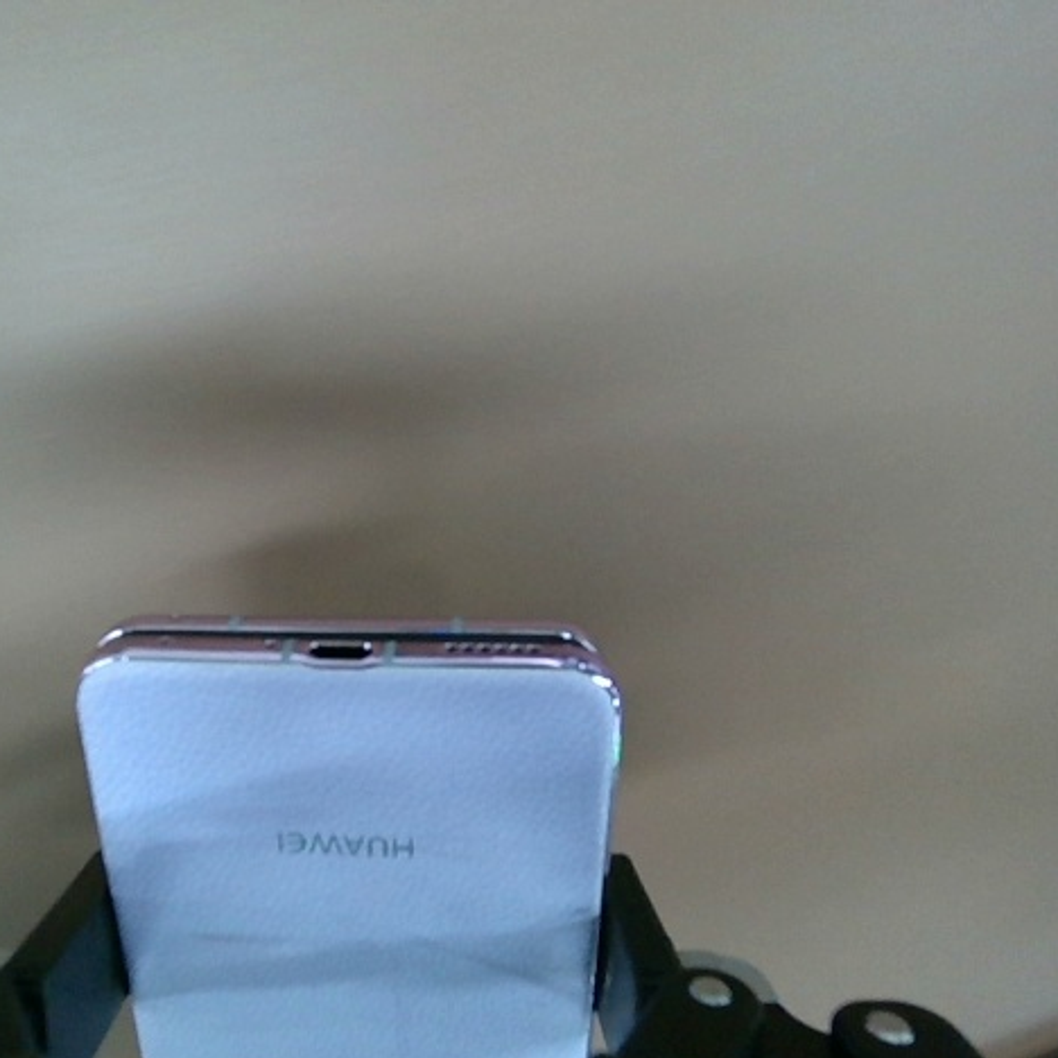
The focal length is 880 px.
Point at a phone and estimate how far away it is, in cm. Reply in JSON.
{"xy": [356, 812], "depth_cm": 12.1}
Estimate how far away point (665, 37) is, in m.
0.18
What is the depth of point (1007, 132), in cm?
20.7
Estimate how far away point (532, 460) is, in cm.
20.5
